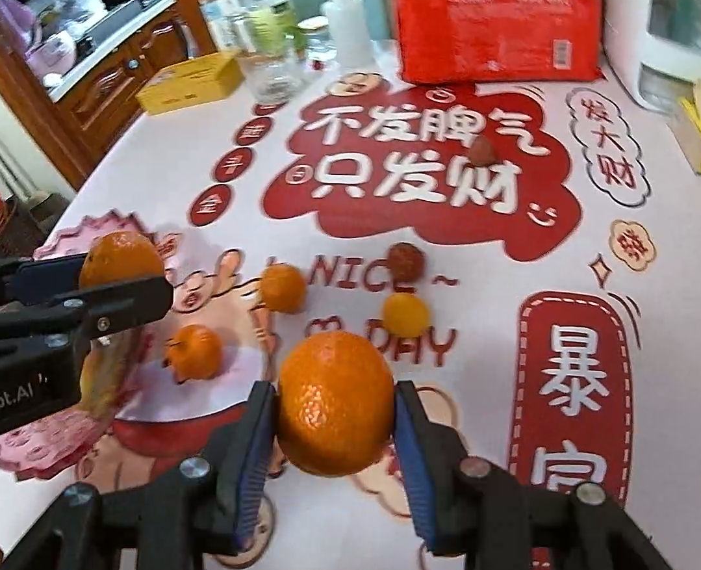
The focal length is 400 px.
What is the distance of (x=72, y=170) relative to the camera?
43.45 inches

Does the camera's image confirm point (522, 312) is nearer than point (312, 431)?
No

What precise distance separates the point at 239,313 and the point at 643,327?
34.8cm

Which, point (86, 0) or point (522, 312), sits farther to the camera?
point (86, 0)

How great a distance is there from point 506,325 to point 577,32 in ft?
1.352

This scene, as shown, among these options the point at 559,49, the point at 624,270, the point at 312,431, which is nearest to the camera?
the point at 312,431

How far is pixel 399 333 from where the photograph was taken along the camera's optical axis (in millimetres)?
286

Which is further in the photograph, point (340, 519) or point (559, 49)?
point (559, 49)

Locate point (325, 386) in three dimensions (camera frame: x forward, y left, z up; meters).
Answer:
(0.110, 0.007, -0.029)

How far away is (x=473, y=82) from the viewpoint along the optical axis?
18.59 inches

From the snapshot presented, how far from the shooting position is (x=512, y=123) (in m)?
0.414

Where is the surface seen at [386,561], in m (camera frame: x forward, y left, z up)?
(0.214, -0.025, -0.181)

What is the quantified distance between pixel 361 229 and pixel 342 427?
0.276 metres

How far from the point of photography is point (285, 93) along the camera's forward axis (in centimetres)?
52.3

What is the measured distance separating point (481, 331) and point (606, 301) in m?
0.115

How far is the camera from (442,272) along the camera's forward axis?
32.5cm

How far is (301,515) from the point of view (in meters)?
0.241

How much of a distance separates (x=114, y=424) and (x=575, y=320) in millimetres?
406

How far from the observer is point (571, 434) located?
0.768 feet

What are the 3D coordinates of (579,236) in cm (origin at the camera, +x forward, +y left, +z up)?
(31.7, -20.9, 4.4)

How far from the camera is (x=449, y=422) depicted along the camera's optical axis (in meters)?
0.259

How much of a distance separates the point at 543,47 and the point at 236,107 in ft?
1.485

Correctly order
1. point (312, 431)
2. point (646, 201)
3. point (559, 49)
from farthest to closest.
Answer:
point (559, 49), point (646, 201), point (312, 431)
